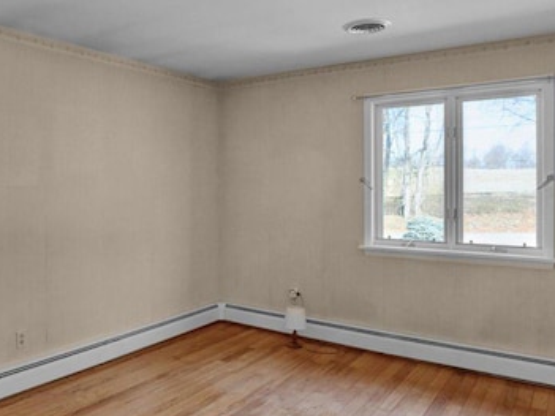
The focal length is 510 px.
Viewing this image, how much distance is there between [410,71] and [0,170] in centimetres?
324

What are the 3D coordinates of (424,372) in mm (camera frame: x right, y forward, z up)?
(1071, 4150, -1231)

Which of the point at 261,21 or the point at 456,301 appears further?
the point at 456,301

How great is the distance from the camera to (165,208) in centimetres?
463

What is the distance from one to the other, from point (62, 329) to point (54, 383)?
0.37 metres

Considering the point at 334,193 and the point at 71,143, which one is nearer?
the point at 71,143

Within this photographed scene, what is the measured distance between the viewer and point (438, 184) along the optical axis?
4362 millimetres

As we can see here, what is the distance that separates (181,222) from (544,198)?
2921mm

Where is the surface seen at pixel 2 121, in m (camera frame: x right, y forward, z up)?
(-1.82, 3.12, 0.58)

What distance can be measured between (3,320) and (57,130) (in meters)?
1.38

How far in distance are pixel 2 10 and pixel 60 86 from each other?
80 cm

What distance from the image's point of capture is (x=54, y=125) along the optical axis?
11.5 feet

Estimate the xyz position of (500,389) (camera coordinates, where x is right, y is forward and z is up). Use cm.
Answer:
(149, 389, -124)

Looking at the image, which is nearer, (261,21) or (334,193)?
(261,21)

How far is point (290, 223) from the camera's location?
4.95 m

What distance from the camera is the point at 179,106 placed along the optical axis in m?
4.76

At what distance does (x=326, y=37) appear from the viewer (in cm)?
372

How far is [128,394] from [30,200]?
149cm

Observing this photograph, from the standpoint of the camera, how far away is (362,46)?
401 cm

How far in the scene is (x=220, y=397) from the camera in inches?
136

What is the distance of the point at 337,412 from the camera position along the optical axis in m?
3.36

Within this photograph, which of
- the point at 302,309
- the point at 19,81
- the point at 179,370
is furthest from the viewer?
the point at 302,309

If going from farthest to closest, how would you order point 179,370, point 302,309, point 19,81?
point 302,309 > point 179,370 > point 19,81
